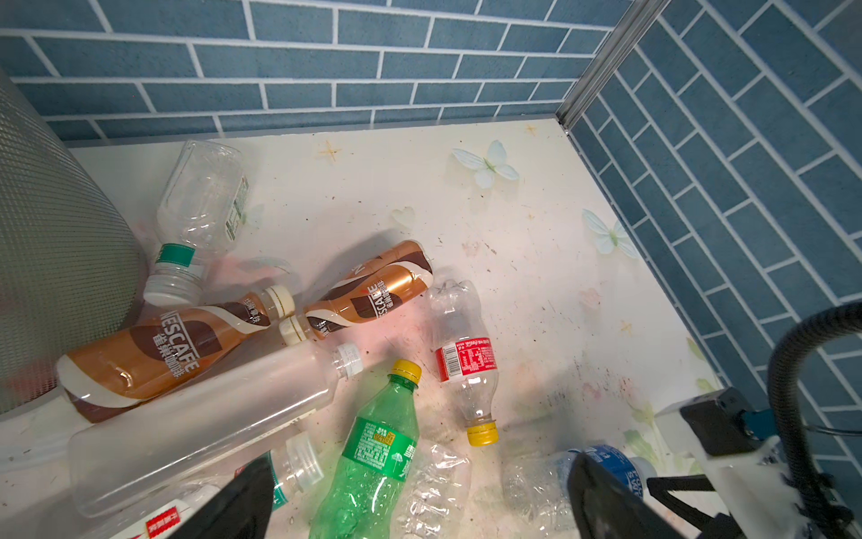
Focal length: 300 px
To stop the brown bottle at pixel 133,365 from being pushed sideways into the white cap at pixel 348,352, which side of the brown bottle at pixel 133,365 should a stopper go on, right or left, as the camera sees it? -> right
If a flashlight at the brown bottle at pixel 133,365 were aimed straight at the white cap at pixel 348,352, which way across the photo would its beam point, left or right? -> right
Which of the brown bottle at pixel 133,365 or the green bottle at pixel 354,513 has the larger y coordinate if y increases upward in the image? -> the brown bottle
